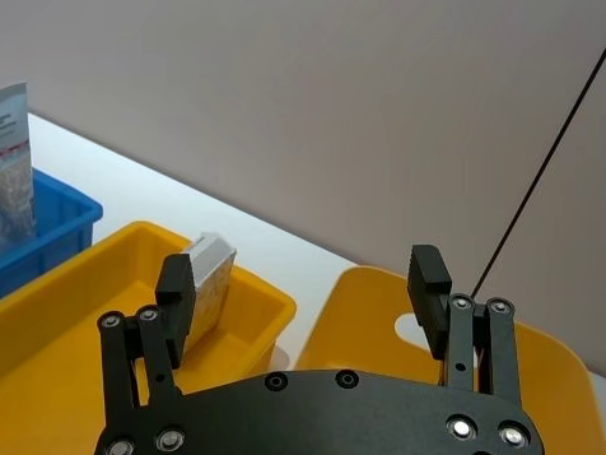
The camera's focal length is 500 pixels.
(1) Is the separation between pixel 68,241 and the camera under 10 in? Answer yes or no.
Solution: No
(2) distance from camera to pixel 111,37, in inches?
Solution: 25.2
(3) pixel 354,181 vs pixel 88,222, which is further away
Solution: pixel 354,181
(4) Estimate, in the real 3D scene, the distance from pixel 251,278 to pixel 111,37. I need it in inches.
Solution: 16.0
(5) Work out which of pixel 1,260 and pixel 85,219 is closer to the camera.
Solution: pixel 1,260
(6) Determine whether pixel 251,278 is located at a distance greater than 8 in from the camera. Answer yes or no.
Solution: Yes
